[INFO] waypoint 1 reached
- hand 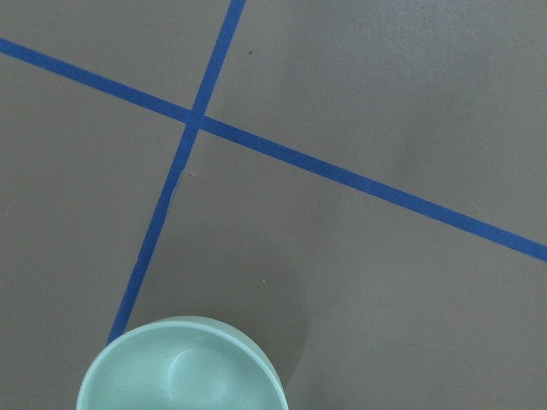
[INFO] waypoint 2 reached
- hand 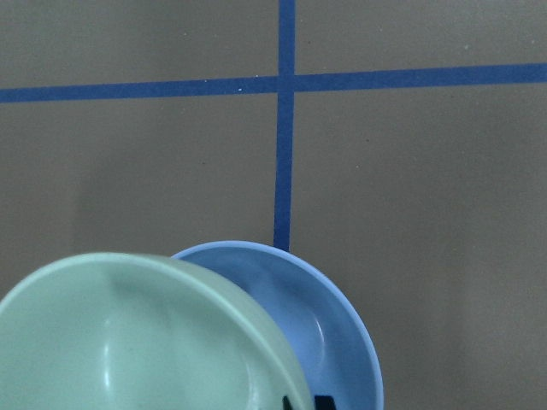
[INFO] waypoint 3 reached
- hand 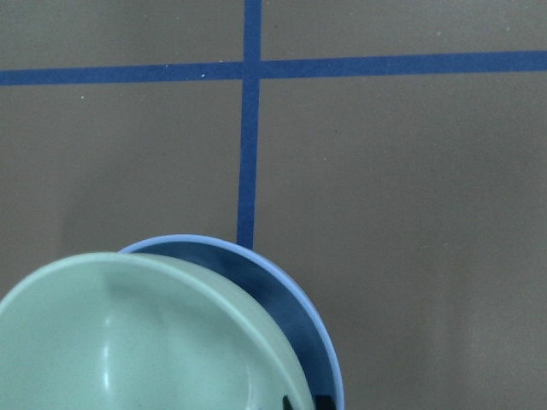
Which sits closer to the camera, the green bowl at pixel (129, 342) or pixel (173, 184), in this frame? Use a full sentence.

Comparing the green bowl at pixel (129, 342) with pixel (173, 184), the nearer to the camera is the green bowl at pixel (129, 342).

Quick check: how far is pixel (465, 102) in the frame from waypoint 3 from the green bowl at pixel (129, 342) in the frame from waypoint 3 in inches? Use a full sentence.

As the crow flies, pixel (465, 102) in the frame from waypoint 3 to the green bowl at pixel (129, 342) in the frame from waypoint 3 is 7.9 inches.

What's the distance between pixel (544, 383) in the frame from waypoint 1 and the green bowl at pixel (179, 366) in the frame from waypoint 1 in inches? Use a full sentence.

The straight-line distance between pixel (544, 383) in the frame from waypoint 1 and the green bowl at pixel (179, 366) in the frame from waypoint 1 is 10.1 inches.

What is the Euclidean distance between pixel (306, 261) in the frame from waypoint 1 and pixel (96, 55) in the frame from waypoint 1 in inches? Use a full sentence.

Pixel (96, 55) in the frame from waypoint 1 lies at a distance from pixel (306, 261) in the frame from waypoint 1 of about 8.3 inches.

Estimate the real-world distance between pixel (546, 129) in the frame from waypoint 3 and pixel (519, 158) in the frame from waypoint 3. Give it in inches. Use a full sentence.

The actual distance between pixel (546, 129) in the frame from waypoint 3 and pixel (519, 158) in the frame from waypoint 3 is close to 0.7 inches.

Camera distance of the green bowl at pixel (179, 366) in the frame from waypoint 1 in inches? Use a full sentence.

Seen from the camera, the green bowl at pixel (179, 366) in the frame from waypoint 1 lies at a depth of 11.1 inches.

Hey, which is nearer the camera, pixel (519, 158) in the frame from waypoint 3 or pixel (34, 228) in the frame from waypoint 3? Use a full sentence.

Pixel (519, 158) in the frame from waypoint 3 and pixel (34, 228) in the frame from waypoint 3 differ in depth, and the closer of them is pixel (519, 158) in the frame from waypoint 3.

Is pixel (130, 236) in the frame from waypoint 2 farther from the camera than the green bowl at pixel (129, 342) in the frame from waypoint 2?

Yes

